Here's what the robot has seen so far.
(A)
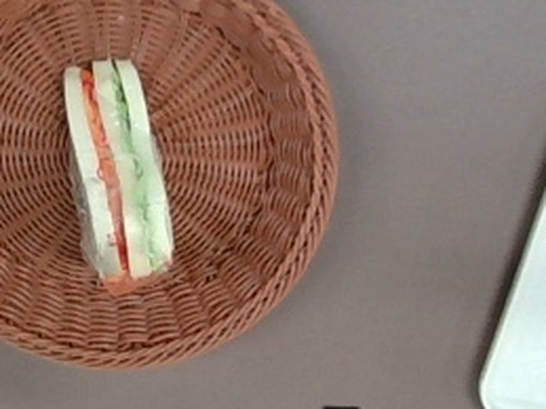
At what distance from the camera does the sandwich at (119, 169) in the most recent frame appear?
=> 492 millimeters
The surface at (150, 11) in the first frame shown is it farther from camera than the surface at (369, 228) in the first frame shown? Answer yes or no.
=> No
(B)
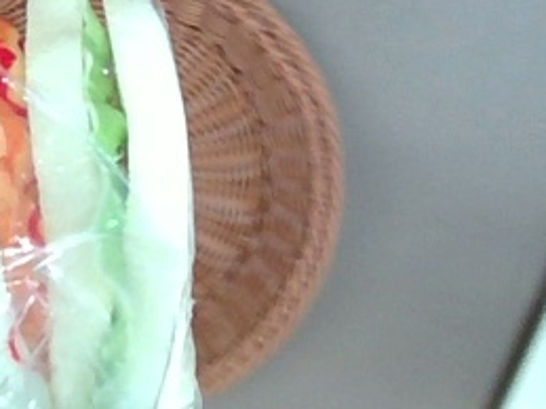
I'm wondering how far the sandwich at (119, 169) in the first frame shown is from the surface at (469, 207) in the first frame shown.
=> 268 millimeters
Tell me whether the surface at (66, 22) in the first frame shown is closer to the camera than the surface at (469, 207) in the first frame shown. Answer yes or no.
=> Yes
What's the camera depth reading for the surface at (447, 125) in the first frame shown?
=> 600 millimeters
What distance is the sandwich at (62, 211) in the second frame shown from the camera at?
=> 143 millimeters
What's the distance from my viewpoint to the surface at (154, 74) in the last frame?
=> 169 millimeters
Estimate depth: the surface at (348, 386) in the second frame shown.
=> 572 millimeters
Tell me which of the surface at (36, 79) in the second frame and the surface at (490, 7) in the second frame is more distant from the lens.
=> The surface at (490, 7) in the second frame
